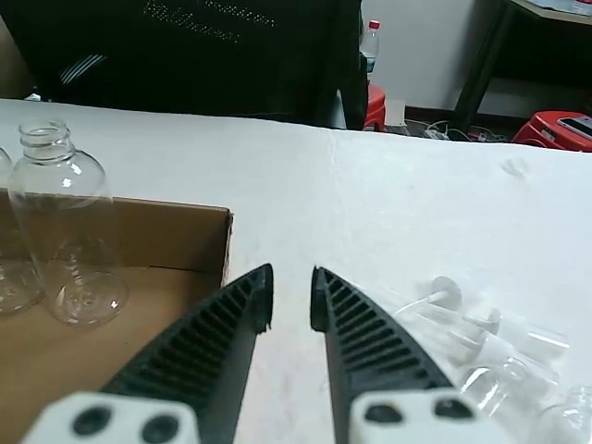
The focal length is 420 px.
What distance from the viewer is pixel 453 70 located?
1.72 meters

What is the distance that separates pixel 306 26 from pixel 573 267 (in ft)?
1.26

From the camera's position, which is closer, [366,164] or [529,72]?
[366,164]

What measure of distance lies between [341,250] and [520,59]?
1658 millimetres

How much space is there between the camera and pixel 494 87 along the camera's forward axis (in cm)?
173.6

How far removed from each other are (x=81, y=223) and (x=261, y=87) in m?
0.39

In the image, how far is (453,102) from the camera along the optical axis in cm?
180.9

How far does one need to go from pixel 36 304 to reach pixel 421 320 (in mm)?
262

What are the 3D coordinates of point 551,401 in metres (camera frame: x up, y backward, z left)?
(-0.112, -0.253, -0.156)

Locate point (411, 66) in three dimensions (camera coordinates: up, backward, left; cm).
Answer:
(61.2, -171.6, -48.3)

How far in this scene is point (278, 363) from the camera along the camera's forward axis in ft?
0.86

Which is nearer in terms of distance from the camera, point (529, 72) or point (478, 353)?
point (478, 353)

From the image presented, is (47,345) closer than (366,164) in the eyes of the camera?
Yes

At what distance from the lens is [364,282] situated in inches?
12.53

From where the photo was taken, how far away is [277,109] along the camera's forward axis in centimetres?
58.7

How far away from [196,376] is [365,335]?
0.04 meters

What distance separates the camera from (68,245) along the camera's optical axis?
22.9 cm

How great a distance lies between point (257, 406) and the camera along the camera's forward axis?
0.791 feet

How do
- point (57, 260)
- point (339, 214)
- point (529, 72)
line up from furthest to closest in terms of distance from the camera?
point (529, 72) > point (339, 214) > point (57, 260)

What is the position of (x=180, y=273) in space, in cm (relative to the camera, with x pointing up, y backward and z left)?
(-4.2, -31.1, 8.2)

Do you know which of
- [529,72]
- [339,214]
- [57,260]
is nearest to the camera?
[57,260]

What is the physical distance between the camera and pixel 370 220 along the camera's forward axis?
1.234 feet

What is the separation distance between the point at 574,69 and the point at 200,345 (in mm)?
2006
